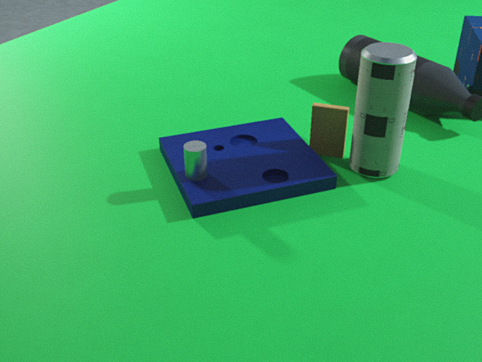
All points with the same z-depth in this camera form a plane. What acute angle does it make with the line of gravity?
approximately 33°
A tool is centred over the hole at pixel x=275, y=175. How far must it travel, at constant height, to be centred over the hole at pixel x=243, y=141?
approximately 8.1 centimetres
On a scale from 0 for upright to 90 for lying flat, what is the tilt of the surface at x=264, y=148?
approximately 90°
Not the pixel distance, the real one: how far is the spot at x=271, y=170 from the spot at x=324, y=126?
approximately 8.5 centimetres
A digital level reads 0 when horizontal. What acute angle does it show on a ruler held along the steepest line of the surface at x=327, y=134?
approximately 90°
